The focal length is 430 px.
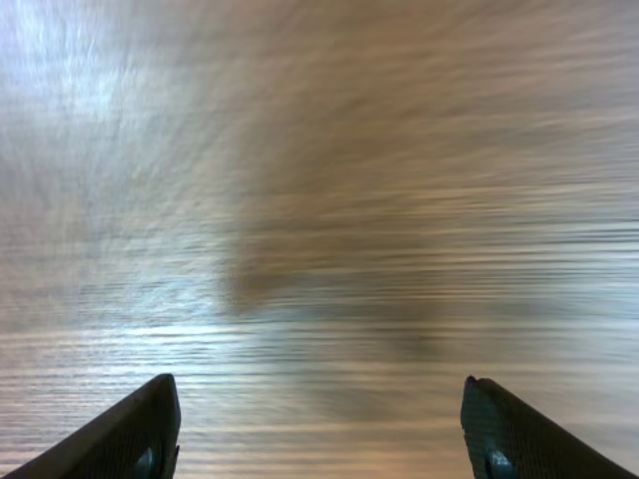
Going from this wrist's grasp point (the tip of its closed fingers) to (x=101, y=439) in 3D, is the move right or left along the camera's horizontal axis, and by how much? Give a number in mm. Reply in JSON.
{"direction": "left", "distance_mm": 35}

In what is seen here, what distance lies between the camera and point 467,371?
0.108 m

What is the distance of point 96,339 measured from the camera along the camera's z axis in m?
0.119

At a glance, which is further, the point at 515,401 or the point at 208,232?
the point at 208,232

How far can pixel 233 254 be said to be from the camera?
10.3 centimetres

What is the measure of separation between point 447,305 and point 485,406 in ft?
0.082

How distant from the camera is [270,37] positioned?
8.2 centimetres

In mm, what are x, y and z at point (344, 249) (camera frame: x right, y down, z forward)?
(6, 2, 99)

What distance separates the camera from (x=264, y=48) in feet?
0.273

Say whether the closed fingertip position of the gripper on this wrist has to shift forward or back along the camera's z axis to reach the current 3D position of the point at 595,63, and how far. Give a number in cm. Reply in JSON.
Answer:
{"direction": "back", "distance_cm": 1.8}

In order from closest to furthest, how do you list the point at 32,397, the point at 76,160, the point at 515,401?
the point at 515,401 → the point at 76,160 → the point at 32,397

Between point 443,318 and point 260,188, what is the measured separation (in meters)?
0.053

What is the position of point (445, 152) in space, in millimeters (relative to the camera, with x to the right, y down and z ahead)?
(26, -18, 87)

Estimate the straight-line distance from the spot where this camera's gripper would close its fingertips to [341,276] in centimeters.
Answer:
2.7

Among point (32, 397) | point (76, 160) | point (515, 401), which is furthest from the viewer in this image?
point (32, 397)

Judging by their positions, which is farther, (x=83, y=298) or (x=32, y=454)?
(x=32, y=454)

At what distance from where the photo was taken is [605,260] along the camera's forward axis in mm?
92

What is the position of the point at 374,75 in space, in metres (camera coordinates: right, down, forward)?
(0.011, -0.032, 0.083)

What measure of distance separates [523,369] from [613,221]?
0.041m

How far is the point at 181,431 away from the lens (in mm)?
129

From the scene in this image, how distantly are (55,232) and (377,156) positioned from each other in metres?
0.080

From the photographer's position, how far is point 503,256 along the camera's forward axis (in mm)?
94

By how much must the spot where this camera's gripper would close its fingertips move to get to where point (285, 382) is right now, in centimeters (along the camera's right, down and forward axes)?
(-1.1, 0.4, 2.2)

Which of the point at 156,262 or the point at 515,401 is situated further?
the point at 156,262

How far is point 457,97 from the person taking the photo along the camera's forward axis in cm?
8.3

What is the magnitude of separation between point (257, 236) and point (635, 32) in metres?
0.083

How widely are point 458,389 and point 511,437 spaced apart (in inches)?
1.55
